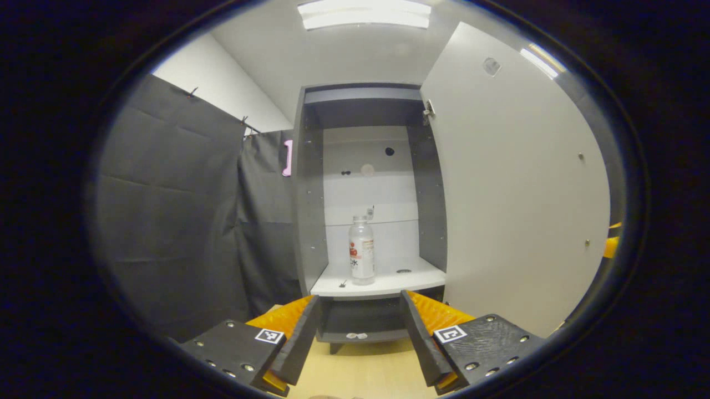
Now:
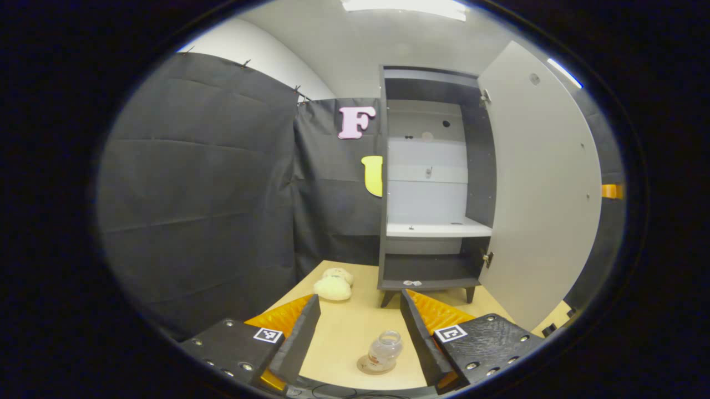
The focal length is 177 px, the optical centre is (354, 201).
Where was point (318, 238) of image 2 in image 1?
[268, 282]
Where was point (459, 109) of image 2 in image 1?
[404, 131]
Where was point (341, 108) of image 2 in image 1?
[287, 142]
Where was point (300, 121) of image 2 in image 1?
[245, 158]
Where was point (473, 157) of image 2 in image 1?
[422, 188]
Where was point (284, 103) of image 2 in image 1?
[229, 137]
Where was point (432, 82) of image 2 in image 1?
[364, 103]
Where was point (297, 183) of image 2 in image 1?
[241, 227]
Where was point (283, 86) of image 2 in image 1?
[229, 118]
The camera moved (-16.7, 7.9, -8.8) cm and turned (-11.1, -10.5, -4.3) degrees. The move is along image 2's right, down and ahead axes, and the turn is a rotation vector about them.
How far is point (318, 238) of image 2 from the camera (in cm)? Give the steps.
Match in image 1: (268, 282)
Lens distortion: too large to triangulate
Depth ≈ 135.0 cm
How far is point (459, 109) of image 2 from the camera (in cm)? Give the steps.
Match in image 1: (404, 131)
Lens distortion: too large to triangulate
Depth ≈ 73.8 cm
